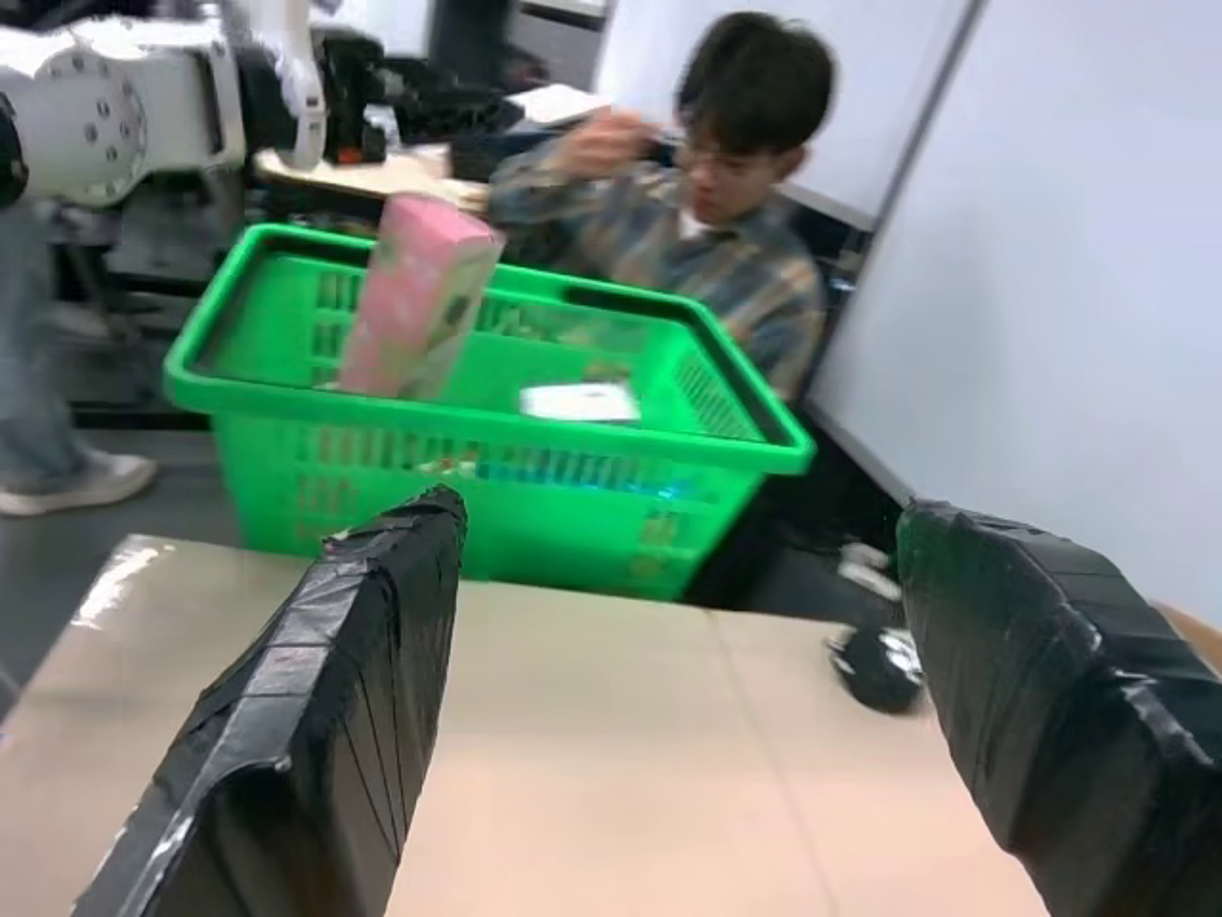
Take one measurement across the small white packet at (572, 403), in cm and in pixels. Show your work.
Real size ~ 10.8 cm
Opposite edges: (520, 403), (636, 403)
Size in the image = 636 - 520 = 116 px
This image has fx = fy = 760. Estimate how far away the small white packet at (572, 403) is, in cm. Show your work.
Distance = focal length * real size / size in the image = 760 * 10.8 / 116 = 70.8 cm
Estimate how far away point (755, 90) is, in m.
0.919
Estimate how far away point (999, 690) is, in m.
0.076
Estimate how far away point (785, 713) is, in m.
0.488
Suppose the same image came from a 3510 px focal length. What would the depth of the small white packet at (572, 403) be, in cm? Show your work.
Distance = focal length * real size / size in the image = 3510 * 10.8 / 116 = 326.8 cm
